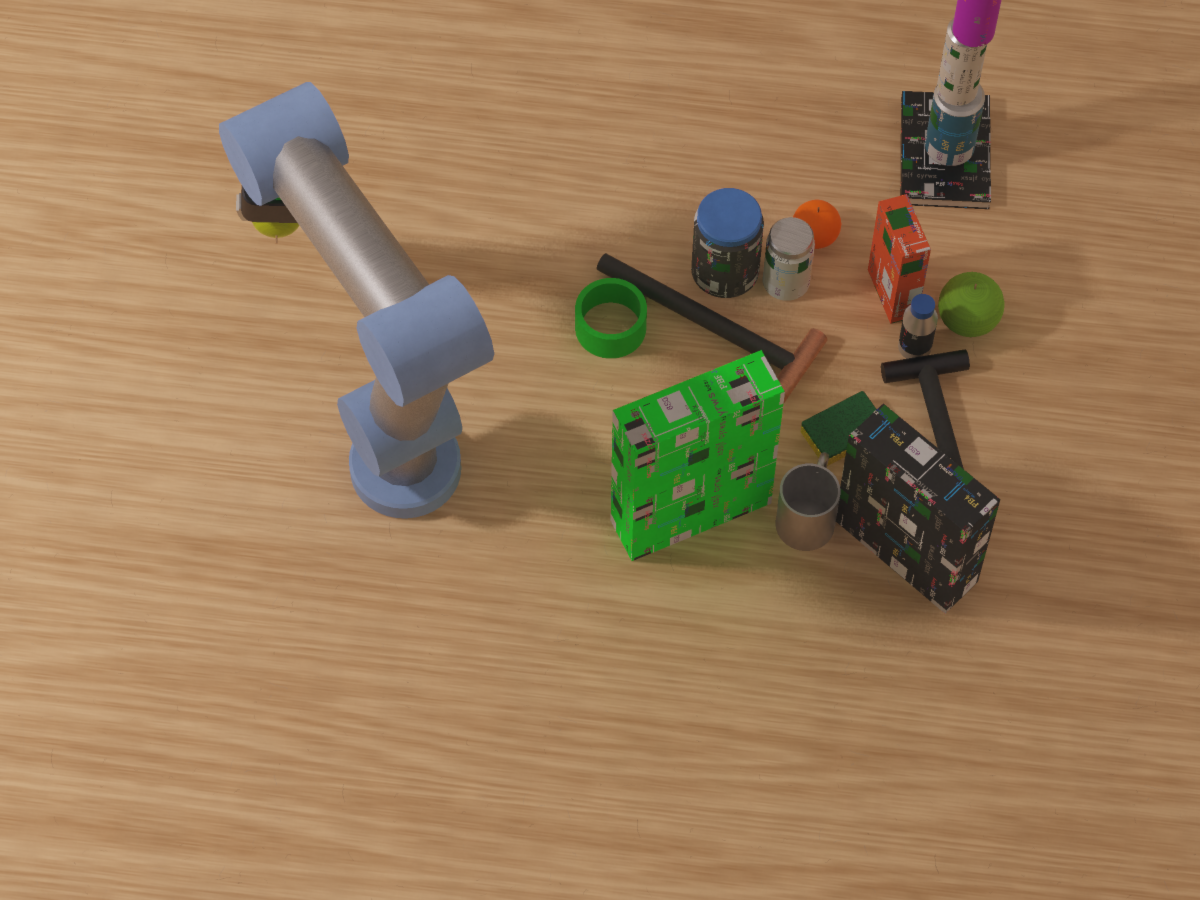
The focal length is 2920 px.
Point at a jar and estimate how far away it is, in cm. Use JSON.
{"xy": [788, 259], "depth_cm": 370.7}
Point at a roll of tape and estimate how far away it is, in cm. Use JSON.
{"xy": [610, 295], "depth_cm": 377.5}
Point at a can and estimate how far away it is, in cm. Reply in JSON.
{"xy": [959, 70], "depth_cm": 369.9}
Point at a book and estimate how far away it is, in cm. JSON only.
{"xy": [935, 176], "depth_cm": 386.5}
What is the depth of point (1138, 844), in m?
3.441
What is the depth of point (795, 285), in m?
3.756
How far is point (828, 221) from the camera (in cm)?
378.6
